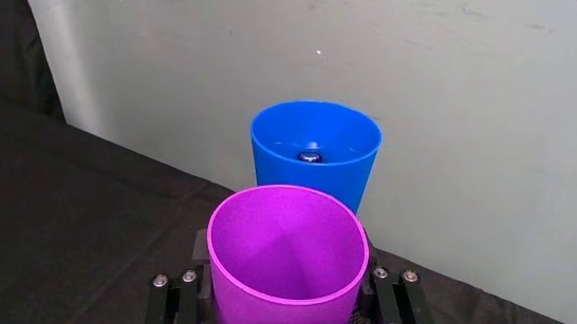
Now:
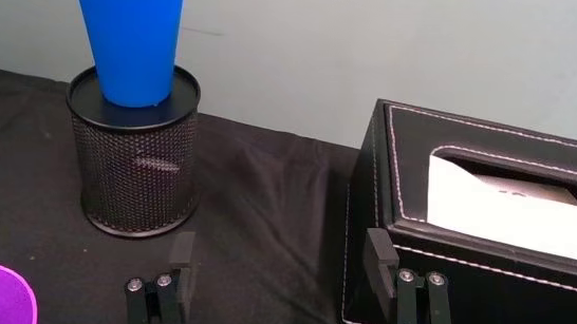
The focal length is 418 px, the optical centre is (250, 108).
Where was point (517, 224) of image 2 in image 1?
out of view
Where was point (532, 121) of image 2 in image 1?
out of view
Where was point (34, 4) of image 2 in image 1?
[197, 76]
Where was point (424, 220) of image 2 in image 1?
out of view
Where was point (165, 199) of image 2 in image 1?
out of view
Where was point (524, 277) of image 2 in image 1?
out of view
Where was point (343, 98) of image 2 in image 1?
[531, 205]
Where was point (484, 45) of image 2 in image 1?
out of view
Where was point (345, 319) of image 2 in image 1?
out of view
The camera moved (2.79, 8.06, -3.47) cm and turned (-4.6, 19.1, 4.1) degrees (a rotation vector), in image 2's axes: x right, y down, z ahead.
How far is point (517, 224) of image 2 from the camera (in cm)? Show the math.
Same point in image 1: out of view, so can't triangulate
Depth ~ 21.0 cm
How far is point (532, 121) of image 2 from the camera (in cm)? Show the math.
Same point in image 1: out of view, so can't triangulate
Depth ~ 68.2 cm
